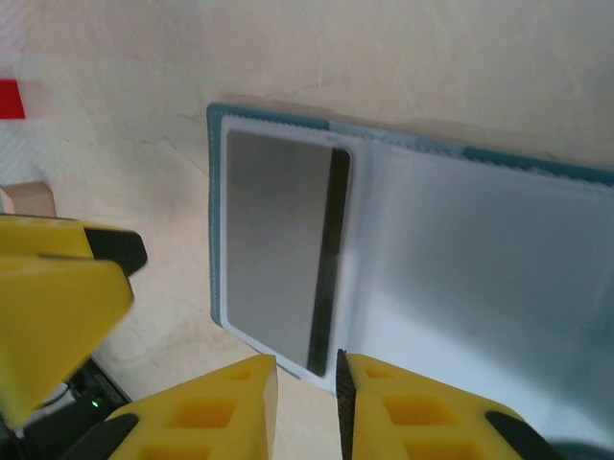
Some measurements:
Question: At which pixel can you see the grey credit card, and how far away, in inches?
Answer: (278, 240), 5.4in

